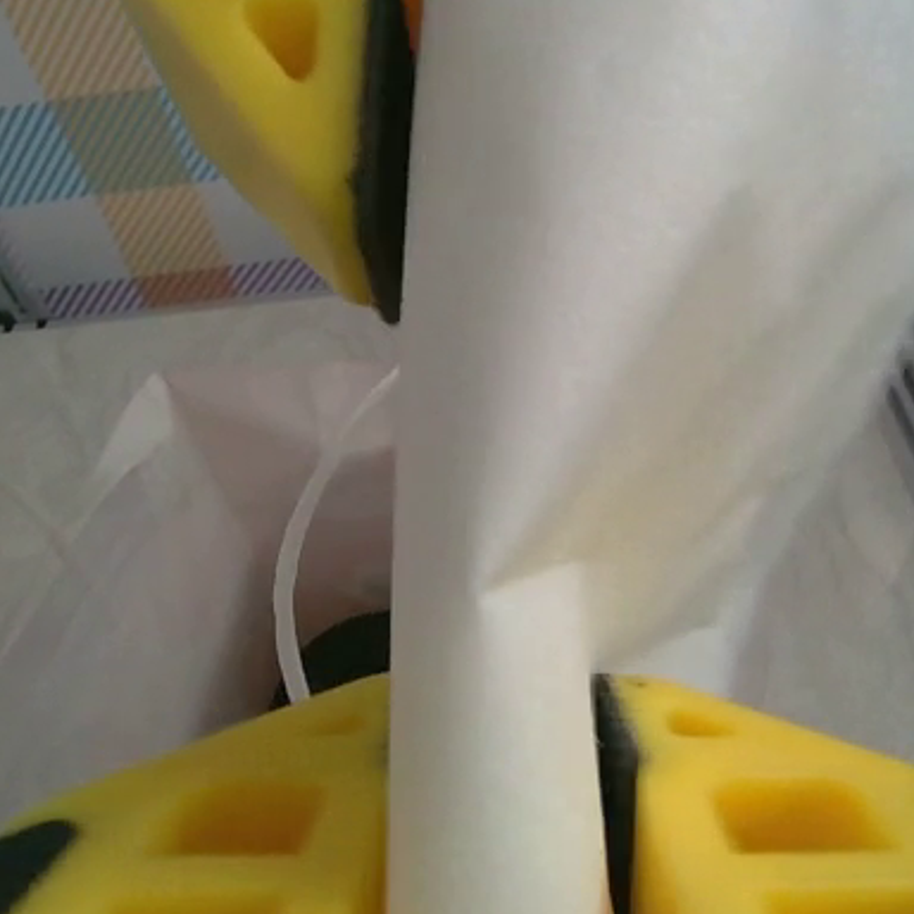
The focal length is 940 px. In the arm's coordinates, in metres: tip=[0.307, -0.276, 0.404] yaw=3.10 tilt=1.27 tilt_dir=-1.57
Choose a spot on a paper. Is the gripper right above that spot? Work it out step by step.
Paper: pixel (715, 155)
Going straight down, the gripper lands at: (518, 725)
Gap right in the picture ≈ 0.019 m
Gap up in the picture ≈ 0.013 m
Picture right, in the arm's axes = (cos(yaw), sin(yaw)) = (cos(3.10), sin(3.10)) = (-0.999, 0.042)
Picture up, in the arm's axes = (-sin(yaw), cos(yaw)) = (-0.042, -0.999)
Move = gap right * picture right + gap up * picture up = 0.019 * (-0.999, 0.042) + 0.013 * (-0.042, -0.999) = (-0.020, -0.012) m
New position = tip + move = (0.307, -0.276) + (-0.020, -0.012) = (0.287, -0.288) m
Length of the move = sqrt((-0.020)^2 + (-0.012)^2) = 0.023 m
Lined up (within 0.02 m)? 0.023 >= 0.02, so no
